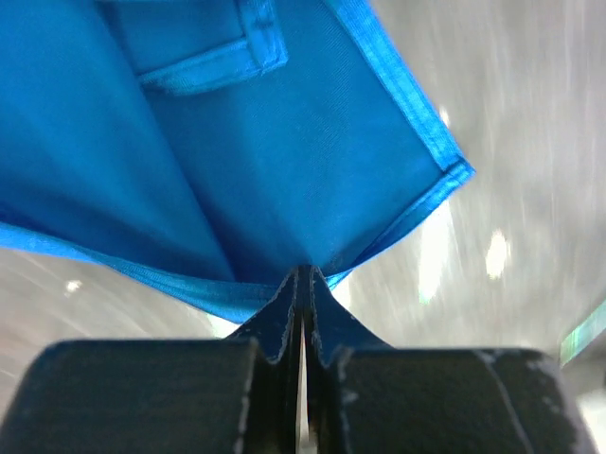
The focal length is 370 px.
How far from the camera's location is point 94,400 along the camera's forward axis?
0.101ft

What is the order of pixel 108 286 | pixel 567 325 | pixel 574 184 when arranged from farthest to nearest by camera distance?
pixel 567 325
pixel 574 184
pixel 108 286

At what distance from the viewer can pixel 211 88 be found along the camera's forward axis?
0.360 feet

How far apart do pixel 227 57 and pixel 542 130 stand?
0.417 ft

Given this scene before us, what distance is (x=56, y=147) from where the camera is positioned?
10.6 cm

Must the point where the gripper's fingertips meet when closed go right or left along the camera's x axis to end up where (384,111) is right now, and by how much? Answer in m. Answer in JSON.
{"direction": "right", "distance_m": 0.028}

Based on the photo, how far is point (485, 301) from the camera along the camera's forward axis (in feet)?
0.73

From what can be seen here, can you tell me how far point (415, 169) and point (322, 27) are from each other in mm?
63

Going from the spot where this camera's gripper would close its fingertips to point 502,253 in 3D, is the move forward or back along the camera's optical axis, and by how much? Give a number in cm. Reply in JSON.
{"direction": "forward", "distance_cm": 4.8}

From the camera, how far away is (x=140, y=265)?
0.13 m

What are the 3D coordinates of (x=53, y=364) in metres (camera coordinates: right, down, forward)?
(-0.023, 0.012, 0.033)

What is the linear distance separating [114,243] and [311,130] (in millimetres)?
78

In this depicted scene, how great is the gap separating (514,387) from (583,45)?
5.89 inches

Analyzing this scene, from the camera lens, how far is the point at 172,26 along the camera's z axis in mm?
98

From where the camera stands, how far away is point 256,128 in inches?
4.73

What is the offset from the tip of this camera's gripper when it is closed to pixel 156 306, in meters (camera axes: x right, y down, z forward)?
(-0.062, 0.014, 0.006)

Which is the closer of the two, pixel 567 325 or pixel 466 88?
pixel 466 88

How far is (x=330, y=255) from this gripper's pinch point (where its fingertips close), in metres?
0.01

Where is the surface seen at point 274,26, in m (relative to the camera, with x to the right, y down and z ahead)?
(-0.010, -0.057, 0.104)

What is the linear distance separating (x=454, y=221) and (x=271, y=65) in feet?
0.36

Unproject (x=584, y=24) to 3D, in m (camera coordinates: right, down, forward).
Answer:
(0.094, -0.070, 0.125)

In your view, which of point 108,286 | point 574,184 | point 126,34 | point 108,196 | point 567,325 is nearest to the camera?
point 126,34

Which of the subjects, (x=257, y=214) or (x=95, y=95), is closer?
(x=95, y=95)

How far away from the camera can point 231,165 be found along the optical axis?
0.12 m

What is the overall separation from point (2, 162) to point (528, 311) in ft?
0.94

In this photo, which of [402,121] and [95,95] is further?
[402,121]

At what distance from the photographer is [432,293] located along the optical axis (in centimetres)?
20.4
